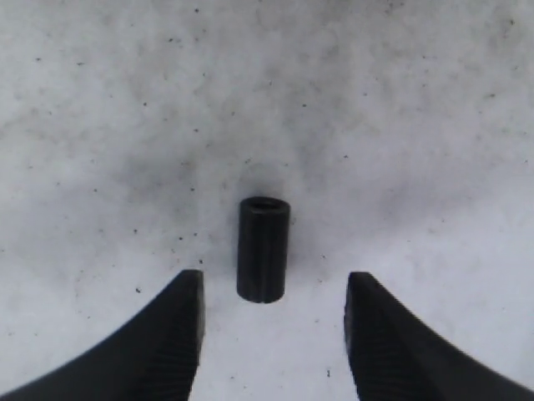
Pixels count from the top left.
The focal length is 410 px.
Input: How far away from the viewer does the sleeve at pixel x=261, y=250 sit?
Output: 142 millimetres from the camera.
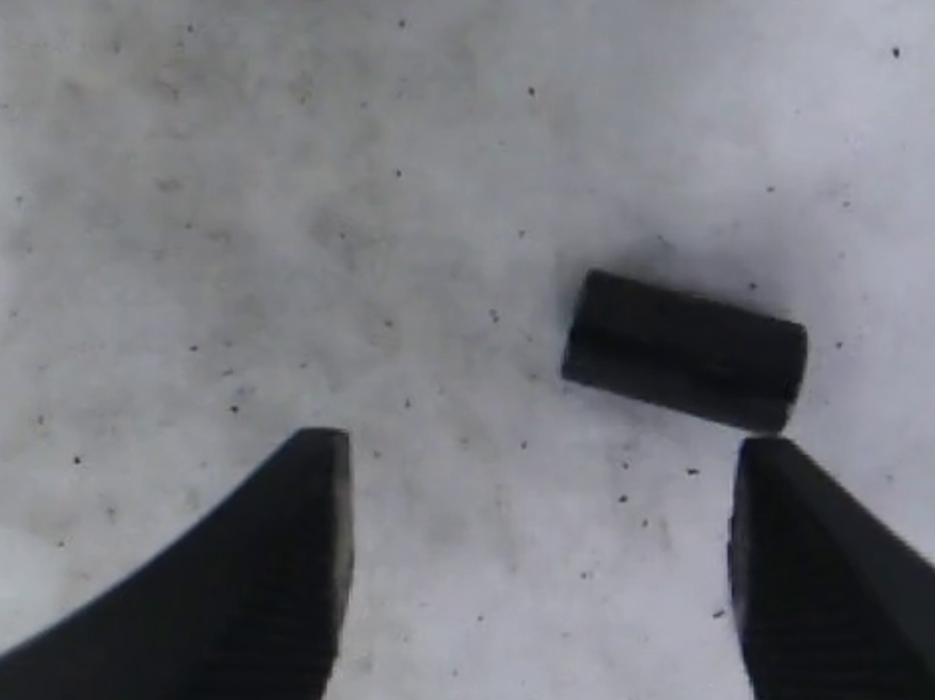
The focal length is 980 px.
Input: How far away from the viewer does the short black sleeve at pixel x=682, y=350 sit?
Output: 146 millimetres from the camera.
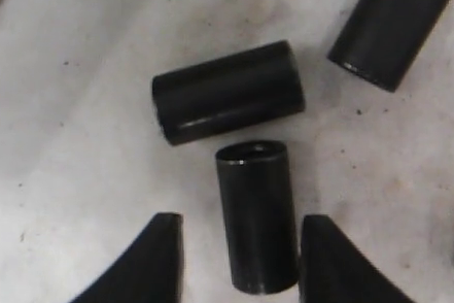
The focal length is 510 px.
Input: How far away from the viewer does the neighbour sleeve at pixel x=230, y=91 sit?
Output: 121 millimetres from the camera.
